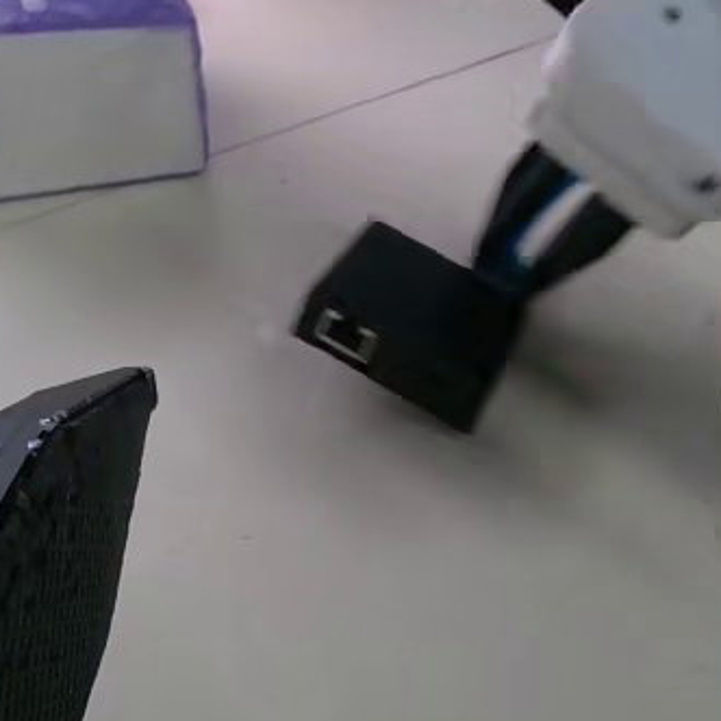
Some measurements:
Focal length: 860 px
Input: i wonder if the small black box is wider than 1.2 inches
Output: yes
